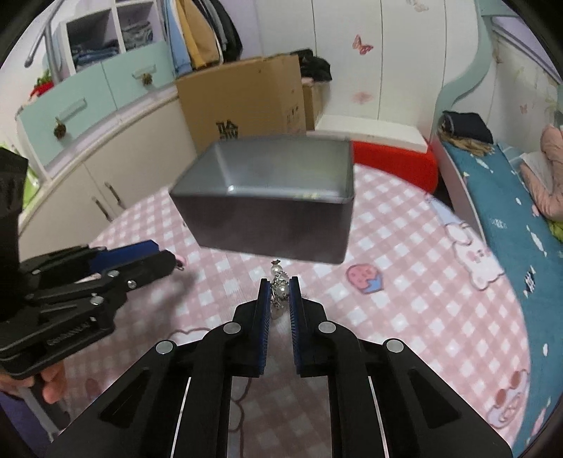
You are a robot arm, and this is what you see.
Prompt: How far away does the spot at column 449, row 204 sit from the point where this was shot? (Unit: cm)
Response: 112.7

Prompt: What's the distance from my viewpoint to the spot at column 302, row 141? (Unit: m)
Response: 0.199

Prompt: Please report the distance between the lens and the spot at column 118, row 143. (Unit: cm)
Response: 57.1

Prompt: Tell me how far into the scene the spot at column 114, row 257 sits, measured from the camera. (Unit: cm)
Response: 13.0

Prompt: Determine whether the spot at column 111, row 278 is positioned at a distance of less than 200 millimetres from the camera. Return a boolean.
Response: True

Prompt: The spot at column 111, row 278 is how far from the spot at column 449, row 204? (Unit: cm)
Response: 164.0

